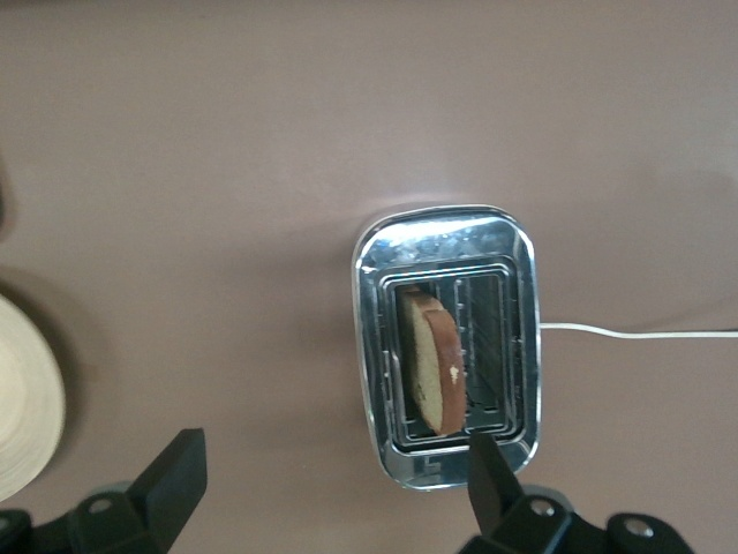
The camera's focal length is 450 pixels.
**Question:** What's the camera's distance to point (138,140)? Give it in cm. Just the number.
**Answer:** 51.4

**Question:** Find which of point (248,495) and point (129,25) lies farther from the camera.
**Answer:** point (248,495)

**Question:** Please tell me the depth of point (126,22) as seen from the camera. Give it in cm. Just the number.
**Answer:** 49.3

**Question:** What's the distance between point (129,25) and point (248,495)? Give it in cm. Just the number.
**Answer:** 59.0

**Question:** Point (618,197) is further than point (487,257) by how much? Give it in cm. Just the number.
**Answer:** 17.4

